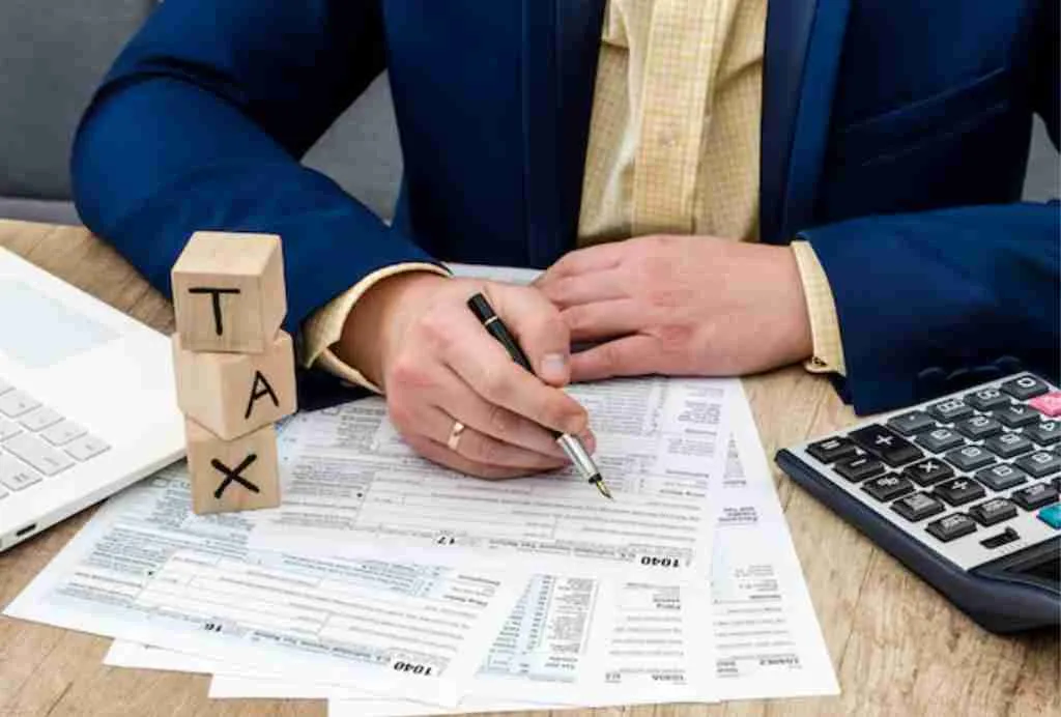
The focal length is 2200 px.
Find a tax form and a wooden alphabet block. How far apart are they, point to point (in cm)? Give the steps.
Tax form: at (516, 513), depth ~ 101.7 cm
Wooden alphabet block: at (235, 386), depth ~ 97.7 cm
Gap in the image plane ~ 13.8 cm
Depth gap = 101.7 - 97.7 = 4.0 cm
Straight-line distance = sqrt(gap in the image plane**2 + depth gap**2) = sqrt(13.8**2 + 4.0**2) = 14.4 cm
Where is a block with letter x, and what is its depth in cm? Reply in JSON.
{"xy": [232, 469], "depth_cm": 100.3}
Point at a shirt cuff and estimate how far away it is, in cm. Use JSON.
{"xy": [336, 321], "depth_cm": 112.1}
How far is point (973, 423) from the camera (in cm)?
104.3
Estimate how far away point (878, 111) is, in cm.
133.2
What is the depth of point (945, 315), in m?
1.13
